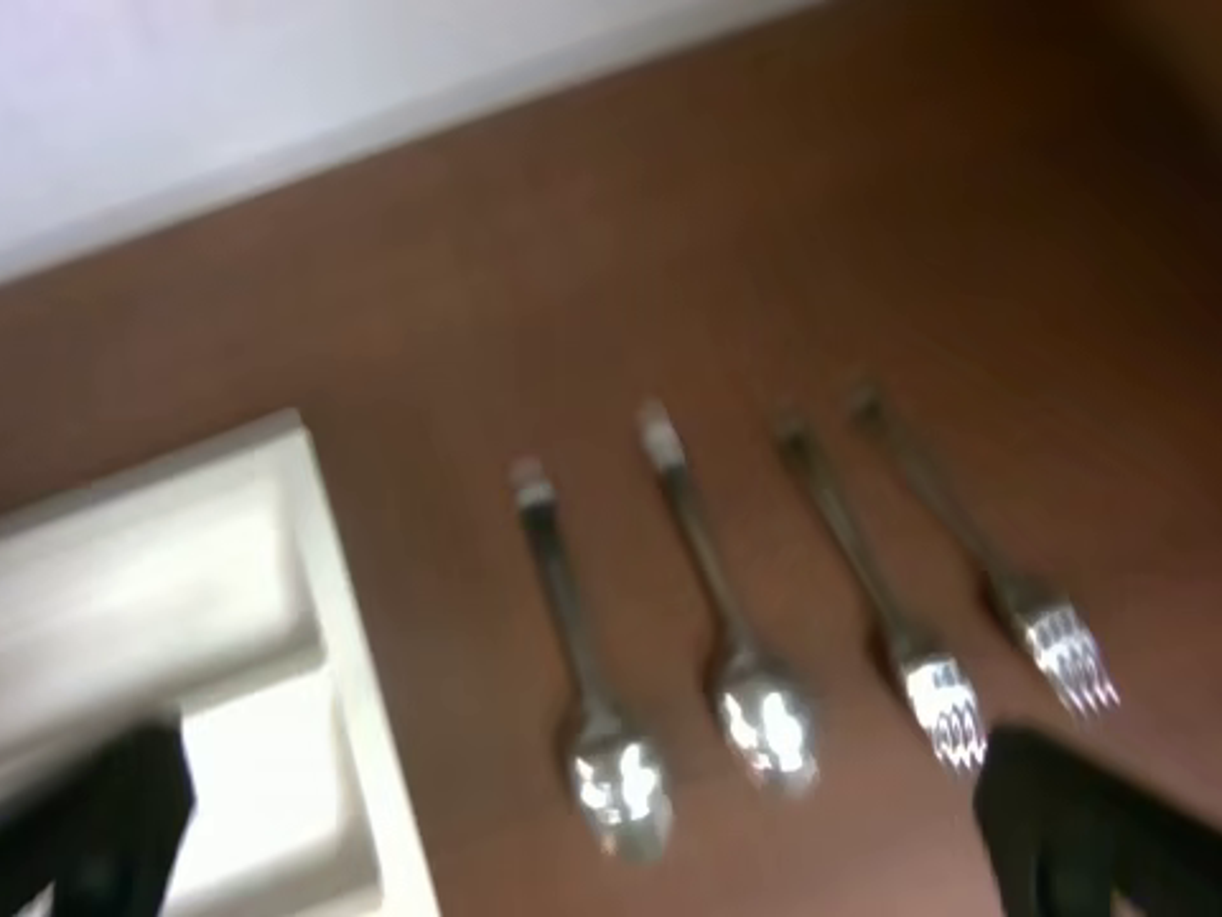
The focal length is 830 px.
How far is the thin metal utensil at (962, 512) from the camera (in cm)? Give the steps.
Real size ≈ 18.9 cm
Edges: (866, 385), (1108, 707)
Apparent size = √((1108 - 866)² + (707 - 385)²) = 403 px
Depth = focal length · real size / apparent size = 830 · 18.9 / 403 = 38.9 cm
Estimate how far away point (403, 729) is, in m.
0.40
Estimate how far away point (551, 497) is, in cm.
43.8
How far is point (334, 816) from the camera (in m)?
0.39
